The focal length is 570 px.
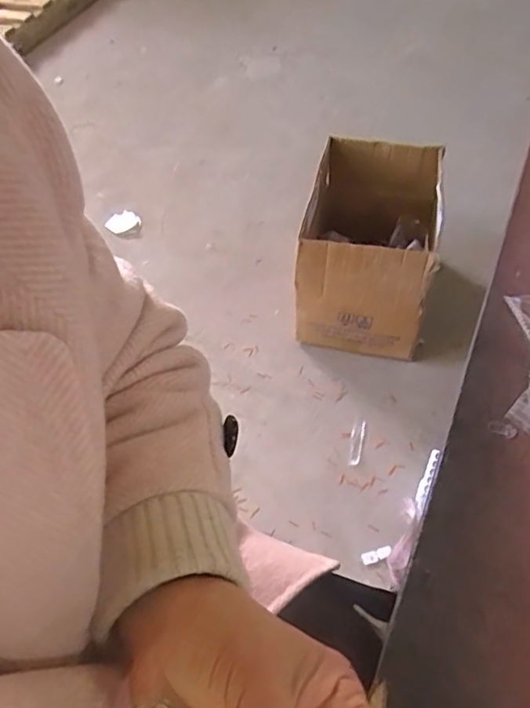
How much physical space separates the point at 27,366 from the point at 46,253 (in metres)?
0.046

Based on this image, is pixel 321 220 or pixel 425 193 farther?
pixel 321 220

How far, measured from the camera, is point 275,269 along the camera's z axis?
4.913 feet

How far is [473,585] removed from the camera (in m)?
0.324

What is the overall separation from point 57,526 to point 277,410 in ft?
3.301

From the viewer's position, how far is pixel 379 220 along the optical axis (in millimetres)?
1376

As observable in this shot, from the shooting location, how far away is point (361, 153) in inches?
51.95

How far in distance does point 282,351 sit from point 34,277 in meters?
1.126

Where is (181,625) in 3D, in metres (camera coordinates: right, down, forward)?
(-0.034, 0.110, 0.230)

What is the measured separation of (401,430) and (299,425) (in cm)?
21.6

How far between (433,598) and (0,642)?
22.4cm

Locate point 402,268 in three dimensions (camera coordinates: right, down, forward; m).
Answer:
(0.267, -0.165, 1.103)

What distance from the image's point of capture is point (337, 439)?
118.8 centimetres

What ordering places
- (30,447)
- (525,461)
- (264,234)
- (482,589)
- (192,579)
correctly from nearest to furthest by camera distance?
(30,447), (192,579), (482,589), (525,461), (264,234)

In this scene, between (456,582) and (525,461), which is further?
(525,461)

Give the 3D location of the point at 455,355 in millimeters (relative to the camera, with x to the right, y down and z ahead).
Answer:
(445, 5, 1329)

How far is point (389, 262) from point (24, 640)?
3.240 ft

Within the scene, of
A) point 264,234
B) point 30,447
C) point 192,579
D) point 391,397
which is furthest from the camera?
point 264,234

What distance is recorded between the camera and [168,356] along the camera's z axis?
0.365m

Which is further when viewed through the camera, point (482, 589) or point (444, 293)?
point (444, 293)

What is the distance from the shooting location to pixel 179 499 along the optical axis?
0.941ft

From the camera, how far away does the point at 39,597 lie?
0.741 feet

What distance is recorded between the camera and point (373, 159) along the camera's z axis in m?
1.310
